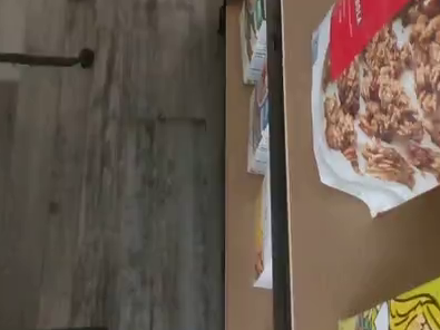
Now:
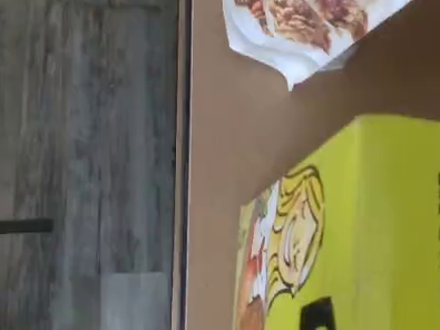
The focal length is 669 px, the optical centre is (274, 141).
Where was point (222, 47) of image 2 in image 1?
[311, 179]
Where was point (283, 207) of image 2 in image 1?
[397, 327]
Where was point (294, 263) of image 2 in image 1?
out of view
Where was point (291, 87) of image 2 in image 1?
[374, 214]
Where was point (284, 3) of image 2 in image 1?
[376, 151]
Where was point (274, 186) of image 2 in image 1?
[381, 307]
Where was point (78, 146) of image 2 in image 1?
[131, 255]
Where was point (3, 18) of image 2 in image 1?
[63, 135]
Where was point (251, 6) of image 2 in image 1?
[343, 150]
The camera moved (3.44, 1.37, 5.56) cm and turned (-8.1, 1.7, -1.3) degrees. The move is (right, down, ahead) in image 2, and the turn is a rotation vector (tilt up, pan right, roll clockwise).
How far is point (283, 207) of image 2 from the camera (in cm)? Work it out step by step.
In image 1: (397, 327)
Lens distortion: small
With the camera's turn undone = (397, 327) rotated by (8.1, -1.7, 1.3) degrees = (370, 230)
Shift in x = 370 - 283 = 87 px
Pixels from centre = 370 - 274 = 96 px
Depth = (focal length * move right - pixels from centre * move ahead) / shift = (669 * 3.44 - 96 * 5.56) / 87 = (2301.36 - 533.76) / 87 = 1767.6 / 87 = 20.3 cm
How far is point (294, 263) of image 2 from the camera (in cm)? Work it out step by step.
In image 1: out of view, so can't triangulate
Depth by eye ≈ 18.0 cm
